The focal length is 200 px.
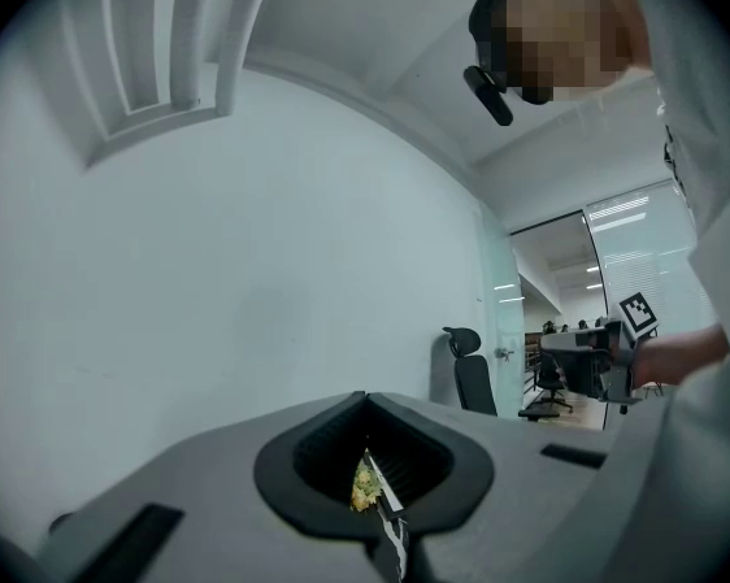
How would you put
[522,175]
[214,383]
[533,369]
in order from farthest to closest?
1. [533,369]
2. [522,175]
3. [214,383]

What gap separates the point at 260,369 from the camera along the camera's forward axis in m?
0.563

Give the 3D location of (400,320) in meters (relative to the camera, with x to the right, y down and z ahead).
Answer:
(0.170, 0.136, 0.916)

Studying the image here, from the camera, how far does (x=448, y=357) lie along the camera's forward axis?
1.070m

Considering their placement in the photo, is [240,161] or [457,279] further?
[457,279]

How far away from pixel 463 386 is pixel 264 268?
2.955 feet

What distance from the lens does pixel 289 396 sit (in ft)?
1.935

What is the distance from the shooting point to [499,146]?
6.271 feet

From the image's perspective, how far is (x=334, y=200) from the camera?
835 millimetres

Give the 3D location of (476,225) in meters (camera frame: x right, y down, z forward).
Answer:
(1.011, -0.615, 1.614)

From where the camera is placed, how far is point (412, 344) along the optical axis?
931mm

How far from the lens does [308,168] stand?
791mm

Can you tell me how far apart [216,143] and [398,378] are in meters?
1.288

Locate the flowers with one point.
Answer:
[364, 486]

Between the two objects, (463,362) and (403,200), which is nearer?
(463,362)

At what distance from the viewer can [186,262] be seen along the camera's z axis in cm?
49.2

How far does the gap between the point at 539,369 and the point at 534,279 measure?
5.982ft

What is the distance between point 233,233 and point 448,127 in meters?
2.575
